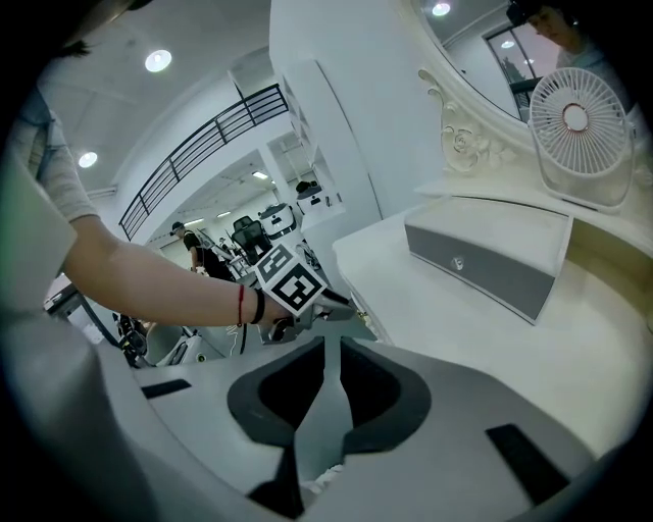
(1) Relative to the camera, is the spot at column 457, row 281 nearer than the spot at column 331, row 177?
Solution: yes
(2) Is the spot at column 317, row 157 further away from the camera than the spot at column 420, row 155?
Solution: yes
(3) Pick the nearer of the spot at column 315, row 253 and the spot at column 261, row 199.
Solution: the spot at column 315, row 253
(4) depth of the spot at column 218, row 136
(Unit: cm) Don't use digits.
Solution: two hundred twenty-nine centimetres
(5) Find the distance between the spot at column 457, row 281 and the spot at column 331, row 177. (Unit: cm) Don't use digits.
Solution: one hundred sixty-six centimetres
